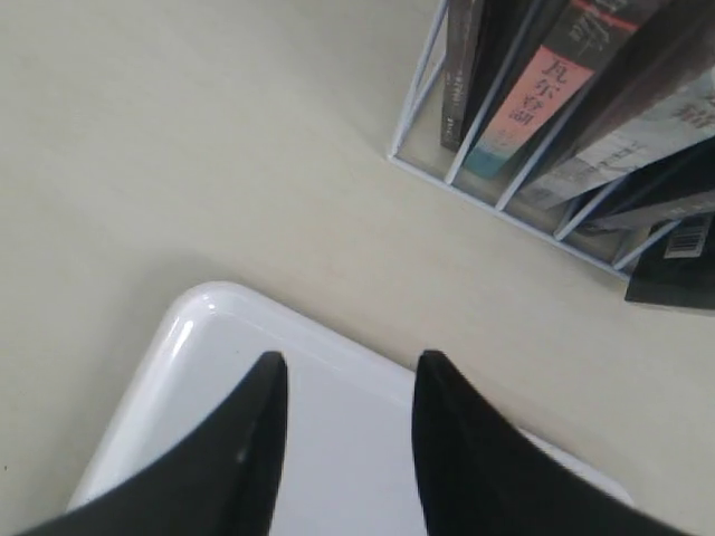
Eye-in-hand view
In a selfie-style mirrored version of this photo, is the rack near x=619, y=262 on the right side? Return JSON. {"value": "no"}
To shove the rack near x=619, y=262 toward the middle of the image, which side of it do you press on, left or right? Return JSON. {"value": "right"}
